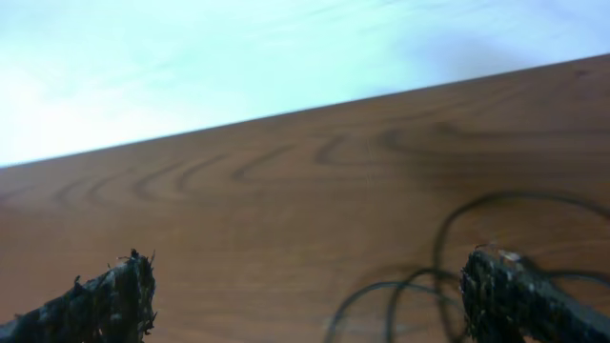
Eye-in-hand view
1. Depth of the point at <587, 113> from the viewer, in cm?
Approximately 34.8 cm
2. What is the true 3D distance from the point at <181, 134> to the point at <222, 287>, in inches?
Approximately 11.9 in
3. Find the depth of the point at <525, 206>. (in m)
Approximately 0.325 m
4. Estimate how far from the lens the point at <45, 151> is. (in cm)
Approximately 64.3 cm
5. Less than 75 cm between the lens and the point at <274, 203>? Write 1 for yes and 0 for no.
1
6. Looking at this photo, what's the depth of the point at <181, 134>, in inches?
Approximately 22.4 in
